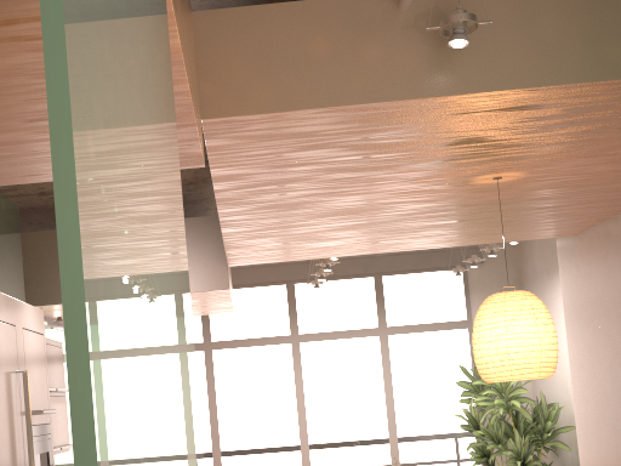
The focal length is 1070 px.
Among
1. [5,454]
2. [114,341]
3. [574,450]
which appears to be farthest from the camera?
[574,450]

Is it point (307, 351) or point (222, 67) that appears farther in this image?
point (307, 351)

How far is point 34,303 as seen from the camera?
26.1 ft

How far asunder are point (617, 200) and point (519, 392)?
4315mm

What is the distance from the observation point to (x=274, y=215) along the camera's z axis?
19.9 ft

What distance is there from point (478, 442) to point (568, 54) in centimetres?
814

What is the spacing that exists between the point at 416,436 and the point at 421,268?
1934 mm

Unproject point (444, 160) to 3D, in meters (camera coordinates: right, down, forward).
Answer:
(0.61, -0.32, 5.06)

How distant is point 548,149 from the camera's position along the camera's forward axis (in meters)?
5.07

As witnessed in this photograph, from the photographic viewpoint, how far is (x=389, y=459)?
12.3 m

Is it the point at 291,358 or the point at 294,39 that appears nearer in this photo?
the point at 294,39

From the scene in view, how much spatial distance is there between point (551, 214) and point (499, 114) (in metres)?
2.87

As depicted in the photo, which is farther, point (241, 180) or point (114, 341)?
point (241, 180)

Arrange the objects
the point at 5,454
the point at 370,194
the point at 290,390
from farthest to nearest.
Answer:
the point at 290,390 > the point at 370,194 > the point at 5,454

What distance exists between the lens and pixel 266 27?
13.0 ft

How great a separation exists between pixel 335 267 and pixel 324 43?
28.4 feet

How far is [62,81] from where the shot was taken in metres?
0.66

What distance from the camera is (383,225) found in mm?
6809

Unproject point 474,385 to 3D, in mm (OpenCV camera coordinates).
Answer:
(1788, 1671, 11867)

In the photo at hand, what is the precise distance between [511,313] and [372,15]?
1.95 meters

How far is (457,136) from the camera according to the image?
15.1 ft

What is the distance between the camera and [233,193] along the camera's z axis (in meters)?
5.31

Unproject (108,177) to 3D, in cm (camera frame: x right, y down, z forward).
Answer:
(-16, -4, 82)
